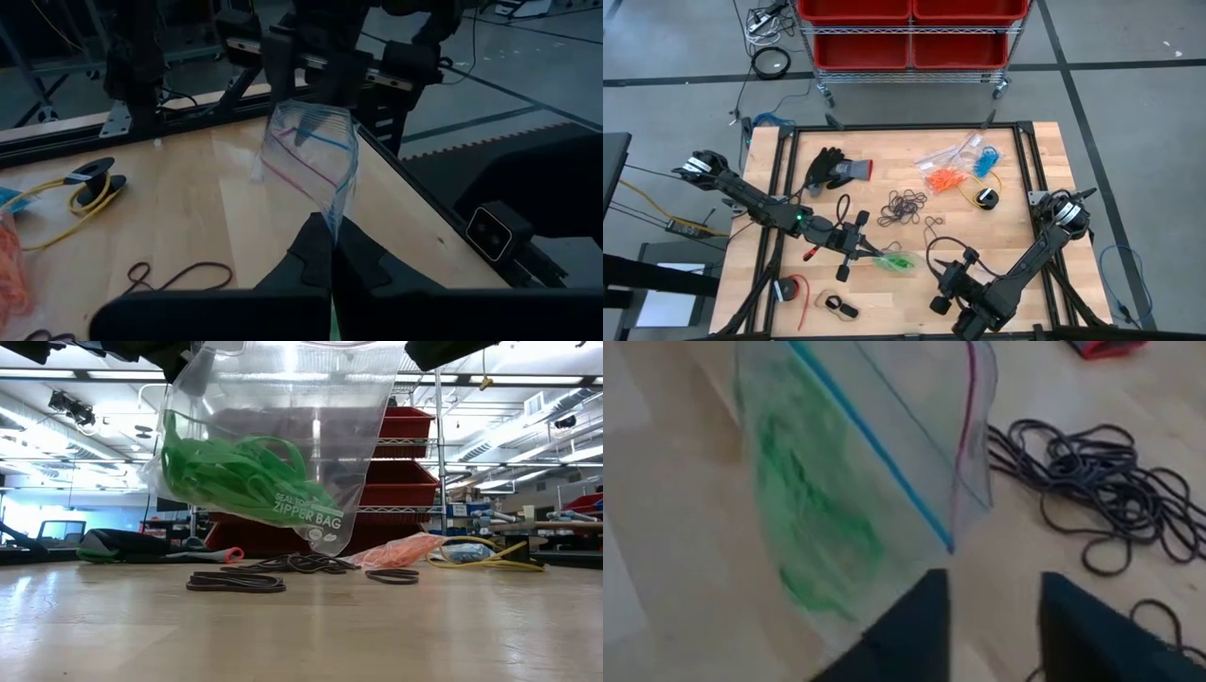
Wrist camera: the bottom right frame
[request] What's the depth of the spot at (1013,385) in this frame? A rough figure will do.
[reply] The camera is 42 centimetres from the spot at (1013,385).
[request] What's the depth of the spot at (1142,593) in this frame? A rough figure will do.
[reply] The camera is 30 centimetres from the spot at (1142,593).
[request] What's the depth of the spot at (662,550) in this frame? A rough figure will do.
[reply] The camera is 28 centimetres from the spot at (662,550).
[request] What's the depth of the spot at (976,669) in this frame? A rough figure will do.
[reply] The camera is 26 centimetres from the spot at (976,669).
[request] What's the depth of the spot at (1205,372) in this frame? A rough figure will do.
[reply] The camera is 48 centimetres from the spot at (1205,372).
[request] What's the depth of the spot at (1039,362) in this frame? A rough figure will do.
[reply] The camera is 44 centimetres from the spot at (1039,362).
